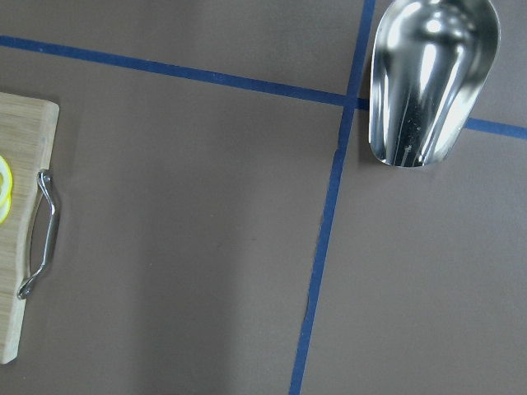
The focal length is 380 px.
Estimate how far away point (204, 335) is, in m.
0.353
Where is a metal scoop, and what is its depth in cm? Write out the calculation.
Location: (432, 74)
Opposite edges: (371, 81), (483, 85)
Size in pixels = sqrt((483 - 371)**2 + (85 - 81)**2) = 112 px
Physical size ~ 9.0 cm
Depth = focal length * physical size / size in pixels = 380 * 9.0 / 112 = 30.5 cm
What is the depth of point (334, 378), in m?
0.351
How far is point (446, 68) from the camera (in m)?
0.312
